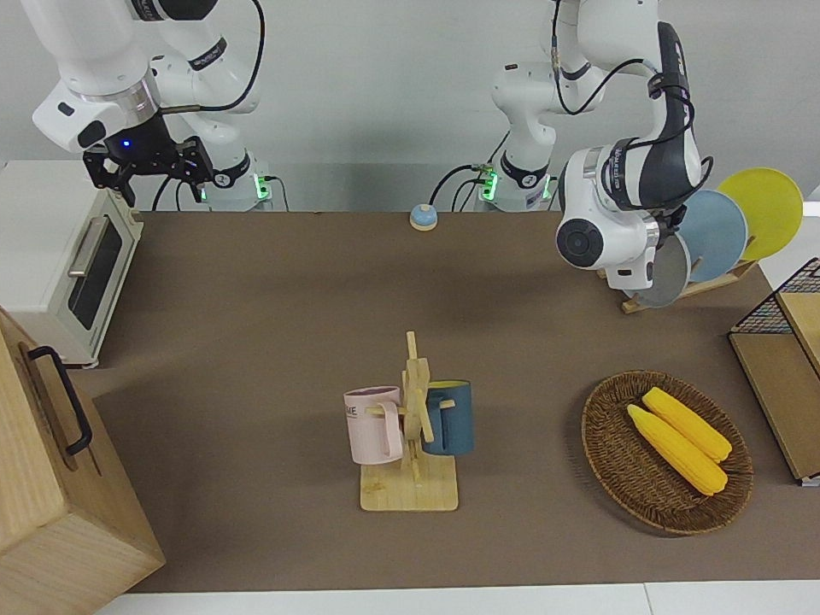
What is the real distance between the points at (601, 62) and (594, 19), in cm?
6.0
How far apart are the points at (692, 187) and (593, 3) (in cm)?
31.4
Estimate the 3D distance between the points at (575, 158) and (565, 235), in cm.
12.1
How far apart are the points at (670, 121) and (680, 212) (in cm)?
24.6
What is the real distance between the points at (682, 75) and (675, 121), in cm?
7.6
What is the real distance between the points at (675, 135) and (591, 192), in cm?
12.0
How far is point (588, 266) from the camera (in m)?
0.75
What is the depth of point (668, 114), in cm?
68.9
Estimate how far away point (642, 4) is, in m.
0.73
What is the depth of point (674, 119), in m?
0.68
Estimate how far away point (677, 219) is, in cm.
90.5
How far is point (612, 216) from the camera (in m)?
0.75
